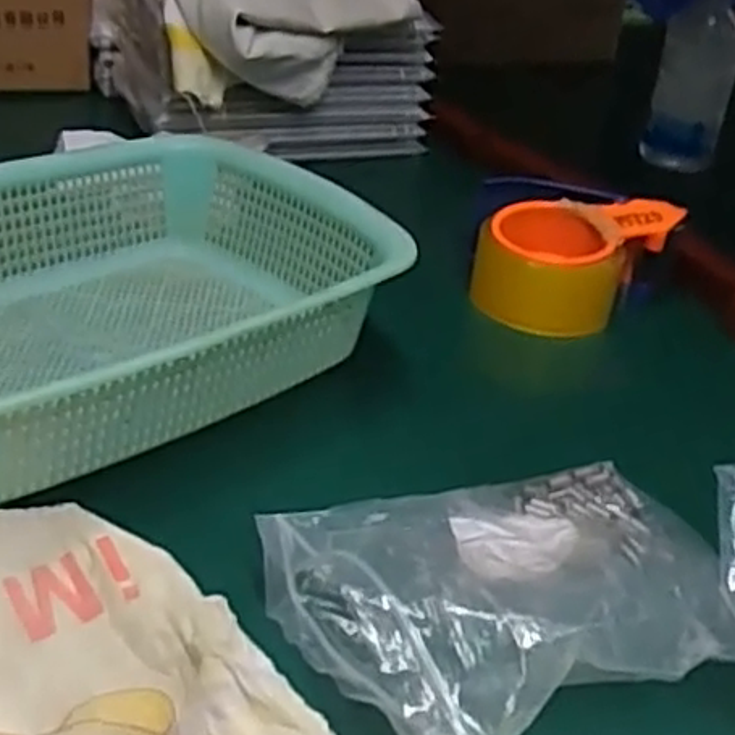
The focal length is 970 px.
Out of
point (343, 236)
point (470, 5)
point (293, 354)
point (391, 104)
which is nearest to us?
point (293, 354)

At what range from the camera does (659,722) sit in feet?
1.284

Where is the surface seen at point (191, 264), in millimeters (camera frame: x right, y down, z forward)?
(-114, -67, 621)

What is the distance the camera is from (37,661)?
1.204 feet

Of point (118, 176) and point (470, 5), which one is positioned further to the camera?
point (470, 5)

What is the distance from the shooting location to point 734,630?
15.51 inches

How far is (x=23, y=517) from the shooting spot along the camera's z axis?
41.4 cm

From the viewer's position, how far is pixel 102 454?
0.441 metres

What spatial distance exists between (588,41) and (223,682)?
3.471 ft

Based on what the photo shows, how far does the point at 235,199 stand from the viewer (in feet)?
2.033

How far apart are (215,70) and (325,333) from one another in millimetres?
329

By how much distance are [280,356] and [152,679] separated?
17.7 cm

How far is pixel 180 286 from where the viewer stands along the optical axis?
60.1cm

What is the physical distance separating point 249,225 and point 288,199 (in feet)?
0.145

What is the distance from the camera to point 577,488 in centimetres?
48.0

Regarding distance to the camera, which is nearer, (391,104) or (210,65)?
(210,65)

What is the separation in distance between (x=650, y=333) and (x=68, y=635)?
45.7 cm

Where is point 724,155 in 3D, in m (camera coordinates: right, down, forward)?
(0.689, -0.410, 1.871)

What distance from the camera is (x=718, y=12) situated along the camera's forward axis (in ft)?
2.698

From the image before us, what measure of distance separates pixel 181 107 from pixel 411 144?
219mm

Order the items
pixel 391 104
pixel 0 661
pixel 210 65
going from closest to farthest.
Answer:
pixel 0 661
pixel 210 65
pixel 391 104

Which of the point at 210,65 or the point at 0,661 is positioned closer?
the point at 0,661

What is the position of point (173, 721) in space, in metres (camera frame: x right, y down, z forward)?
(-0.069, 0.124, 0.354)
